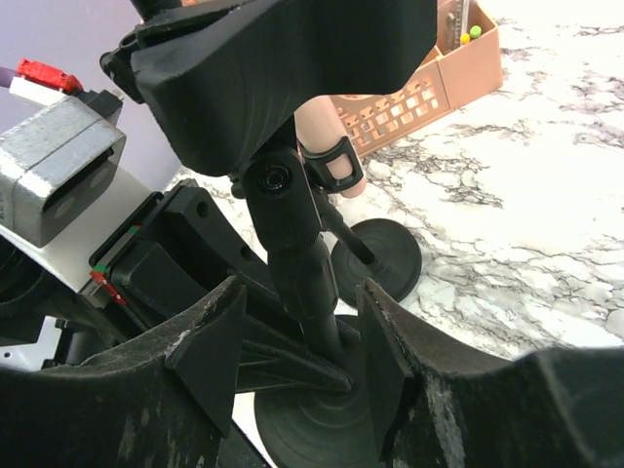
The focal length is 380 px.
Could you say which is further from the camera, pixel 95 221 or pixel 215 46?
pixel 95 221

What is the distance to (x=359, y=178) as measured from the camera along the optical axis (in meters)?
0.298

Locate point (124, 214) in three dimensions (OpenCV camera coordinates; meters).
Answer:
(-0.086, -0.010, 0.172)

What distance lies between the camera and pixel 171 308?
0.162 metres

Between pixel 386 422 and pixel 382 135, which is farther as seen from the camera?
pixel 382 135

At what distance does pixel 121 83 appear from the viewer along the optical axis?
0.281 meters

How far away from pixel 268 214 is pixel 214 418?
63 millimetres

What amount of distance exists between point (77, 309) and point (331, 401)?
149 millimetres

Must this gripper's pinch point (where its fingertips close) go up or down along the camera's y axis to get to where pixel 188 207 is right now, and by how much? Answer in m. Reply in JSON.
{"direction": "up", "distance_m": 0.033}

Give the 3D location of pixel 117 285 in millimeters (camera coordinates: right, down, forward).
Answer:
(-79, 19, 152)

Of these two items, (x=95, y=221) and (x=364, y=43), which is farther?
(x=95, y=221)

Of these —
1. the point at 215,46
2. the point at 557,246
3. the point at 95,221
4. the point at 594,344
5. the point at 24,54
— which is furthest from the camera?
the point at 24,54

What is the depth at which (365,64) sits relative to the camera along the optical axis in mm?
105

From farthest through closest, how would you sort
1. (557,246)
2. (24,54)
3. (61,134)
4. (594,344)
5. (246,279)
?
(24,54), (557,246), (594,344), (246,279), (61,134)

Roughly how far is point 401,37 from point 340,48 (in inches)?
0.64

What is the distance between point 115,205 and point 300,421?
156 millimetres

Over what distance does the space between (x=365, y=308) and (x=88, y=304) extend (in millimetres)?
121

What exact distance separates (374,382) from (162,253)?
10.4 cm

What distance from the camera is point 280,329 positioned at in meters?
0.188

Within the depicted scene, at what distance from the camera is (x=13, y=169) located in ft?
0.378

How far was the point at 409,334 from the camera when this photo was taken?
0.087 meters

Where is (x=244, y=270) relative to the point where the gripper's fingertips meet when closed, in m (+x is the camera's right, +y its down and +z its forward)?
(-0.029, -0.003, 0.042)

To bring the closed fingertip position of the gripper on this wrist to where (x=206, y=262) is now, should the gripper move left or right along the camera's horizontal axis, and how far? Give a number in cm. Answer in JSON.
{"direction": "left", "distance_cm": 4.7}

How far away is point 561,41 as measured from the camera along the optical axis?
46.4 cm

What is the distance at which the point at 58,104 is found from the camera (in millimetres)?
129

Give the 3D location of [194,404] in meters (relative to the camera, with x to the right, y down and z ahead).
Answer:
(-0.028, 0.039, 0.088)

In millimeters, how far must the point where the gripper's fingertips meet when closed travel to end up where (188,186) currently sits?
87
